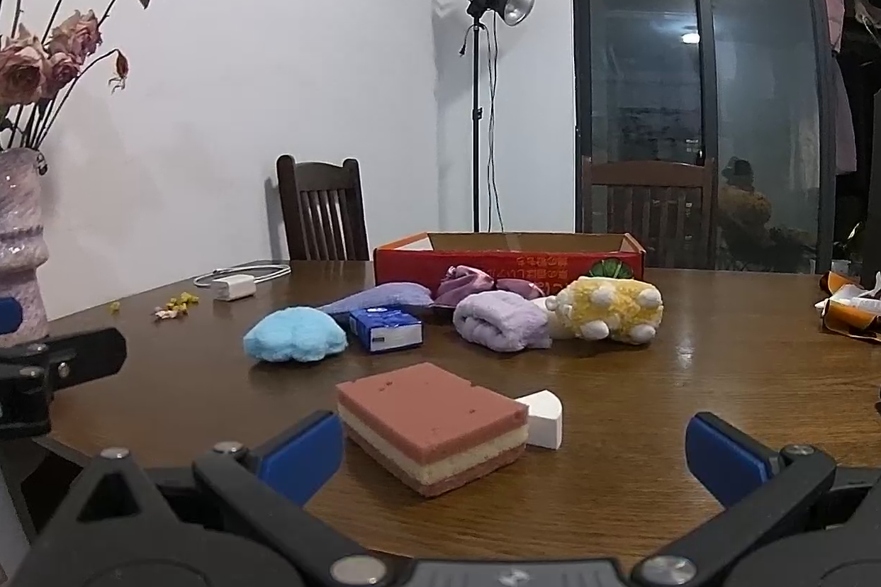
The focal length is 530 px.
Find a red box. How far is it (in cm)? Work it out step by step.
Location: (548, 258)
Endpoints: (374, 263), (643, 263)
Apparent size = 643 - 374 = 269 px
True size ≈ 31.5 cm
Depth = focal length × true size / apparent size = 530 × 31.5 / 269 = 62.1 cm
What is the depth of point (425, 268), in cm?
60.2
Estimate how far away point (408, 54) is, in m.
1.873
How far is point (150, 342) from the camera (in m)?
0.484
